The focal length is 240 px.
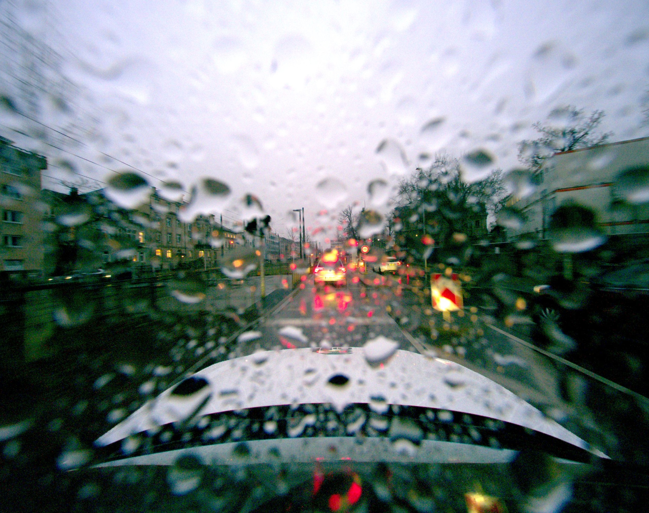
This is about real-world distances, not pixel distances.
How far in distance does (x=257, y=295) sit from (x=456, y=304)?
711 centimetres

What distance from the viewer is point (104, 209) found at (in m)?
35.6

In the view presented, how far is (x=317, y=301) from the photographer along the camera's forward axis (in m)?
11.6

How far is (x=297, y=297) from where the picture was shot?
29.2 feet

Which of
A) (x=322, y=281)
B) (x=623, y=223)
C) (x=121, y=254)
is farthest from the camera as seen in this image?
(x=121, y=254)

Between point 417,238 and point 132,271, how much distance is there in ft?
69.6

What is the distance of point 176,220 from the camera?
199ft

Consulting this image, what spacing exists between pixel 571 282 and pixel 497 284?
41.2 inches

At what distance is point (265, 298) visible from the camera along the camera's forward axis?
9.02m

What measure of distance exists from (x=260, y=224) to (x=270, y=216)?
0.48m

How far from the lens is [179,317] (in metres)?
6.33

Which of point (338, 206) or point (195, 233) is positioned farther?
point (195, 233)

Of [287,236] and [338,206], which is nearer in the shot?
[338,206]

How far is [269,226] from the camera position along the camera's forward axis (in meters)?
9.03

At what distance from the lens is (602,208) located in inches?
688

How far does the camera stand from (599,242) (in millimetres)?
12385

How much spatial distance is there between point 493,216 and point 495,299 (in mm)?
1648

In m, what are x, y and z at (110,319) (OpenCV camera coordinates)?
(-5.88, 1.73, 6.53)

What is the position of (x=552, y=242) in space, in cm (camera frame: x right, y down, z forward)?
(1233, -66, 1338)

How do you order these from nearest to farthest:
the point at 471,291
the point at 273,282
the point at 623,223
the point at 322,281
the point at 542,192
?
the point at 471,291 < the point at 322,281 < the point at 273,282 < the point at 623,223 < the point at 542,192

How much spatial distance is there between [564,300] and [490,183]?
2.42m

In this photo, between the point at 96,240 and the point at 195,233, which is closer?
the point at 96,240

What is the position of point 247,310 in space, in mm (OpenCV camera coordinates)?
(-2206, 1487, 6580)
